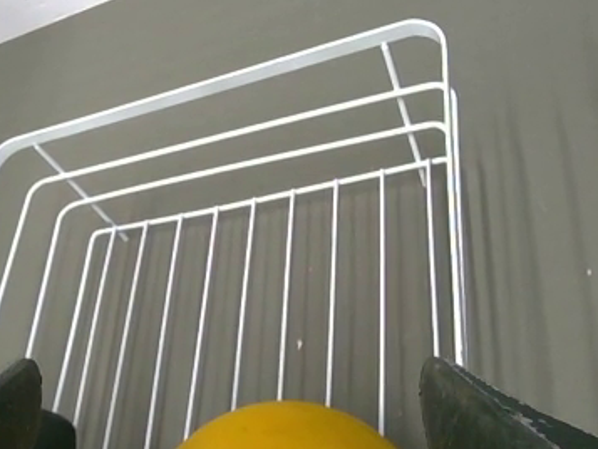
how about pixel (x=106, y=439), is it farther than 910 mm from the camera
no
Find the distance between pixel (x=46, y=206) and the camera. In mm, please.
570
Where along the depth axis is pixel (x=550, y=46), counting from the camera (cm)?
44.8
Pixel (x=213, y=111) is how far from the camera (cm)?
54.3
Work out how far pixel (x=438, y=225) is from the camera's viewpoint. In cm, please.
41.3
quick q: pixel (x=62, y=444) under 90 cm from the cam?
yes
